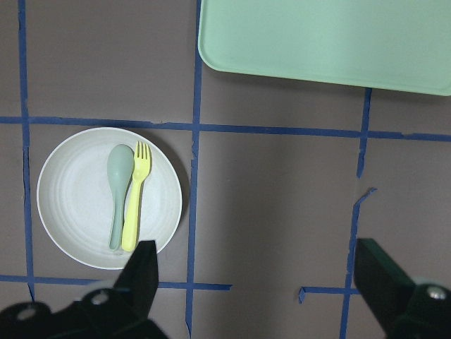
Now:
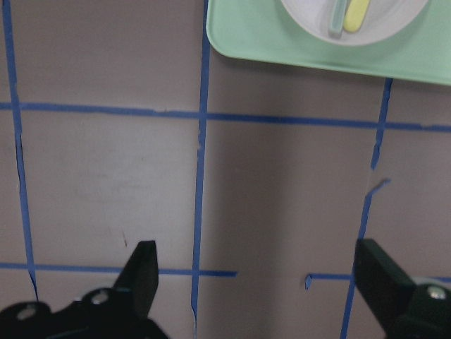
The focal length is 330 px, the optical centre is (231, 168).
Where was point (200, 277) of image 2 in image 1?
[194, 290]
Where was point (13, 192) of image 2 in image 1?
[17, 202]
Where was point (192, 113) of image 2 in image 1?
[186, 125]
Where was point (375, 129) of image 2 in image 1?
[358, 138]
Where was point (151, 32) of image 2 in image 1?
[149, 53]
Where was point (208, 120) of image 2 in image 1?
[201, 131]
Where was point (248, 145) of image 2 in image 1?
[239, 155]
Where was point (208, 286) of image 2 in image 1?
[203, 300]
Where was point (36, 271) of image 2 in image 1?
[35, 284]
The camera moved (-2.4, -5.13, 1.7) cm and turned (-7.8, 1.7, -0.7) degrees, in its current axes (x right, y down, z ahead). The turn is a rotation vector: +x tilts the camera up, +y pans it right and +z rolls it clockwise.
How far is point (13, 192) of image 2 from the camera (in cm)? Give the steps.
Same point in image 1: (17, 202)
Lens distortion: small
Corrected for the turn = (17, 202) rotated by (7.8, -1.7, 0.7) degrees = (4, 154)
Disparity in y = 154 − 192 = -38 px
Pixels from centre = 154 − 168 = -14 px
Depth = (focal length × move down − pixels from centre × move ahead) ÷ disparity = (330 × (-5.13) − (-14) × 1.7) ÷ (-38) = (-1692.9 − (-23.8)) ÷ (-38) = -1669.1 ÷ (-38) = 43.9 cm
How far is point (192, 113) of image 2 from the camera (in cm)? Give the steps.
Same point in image 1: (186, 125)
Lens distortion: small
Corrected for the turn = (186, 125) rotated by (7.8, -1.7, 0.7) degrees = (175, 77)
Disparity in y = 77 − 113 = -36 px
Pixels from centre = 77 − 168 = -91 px
Depth = (focal length × move down − pixels from centre × move ahead) ÷ disparity = (330 × (-5.13) − (-91) × 1.7) ÷ (-36) = (-1692.9 − (-154.7)) ÷ (-36) = -1538.2 ÷ (-36) = 42.7 cm
